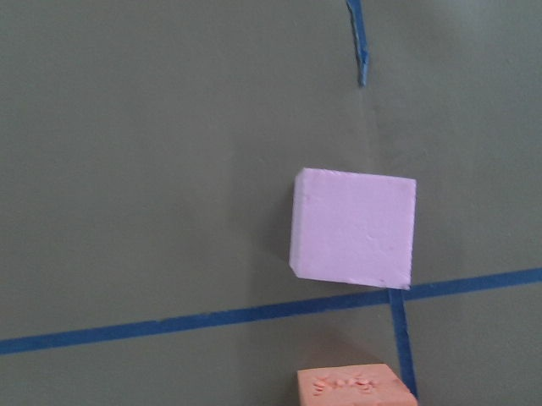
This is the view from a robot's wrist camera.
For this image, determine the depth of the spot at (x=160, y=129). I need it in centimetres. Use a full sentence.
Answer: The spot at (x=160, y=129) has a depth from the camera of 27.3 centimetres.
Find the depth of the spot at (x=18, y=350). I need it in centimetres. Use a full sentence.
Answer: The distance between the lens and the spot at (x=18, y=350) is 26.4 centimetres.
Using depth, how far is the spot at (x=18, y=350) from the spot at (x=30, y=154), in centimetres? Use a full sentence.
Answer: A straight line from the spot at (x=18, y=350) to the spot at (x=30, y=154) would be 13.4 centimetres long.
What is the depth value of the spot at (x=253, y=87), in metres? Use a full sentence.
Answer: Measured from the camera, the spot at (x=253, y=87) is 0.276 metres away.
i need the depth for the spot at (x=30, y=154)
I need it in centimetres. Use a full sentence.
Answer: The distance between the lens and the spot at (x=30, y=154) is 27.0 centimetres.
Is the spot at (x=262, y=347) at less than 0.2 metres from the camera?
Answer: No
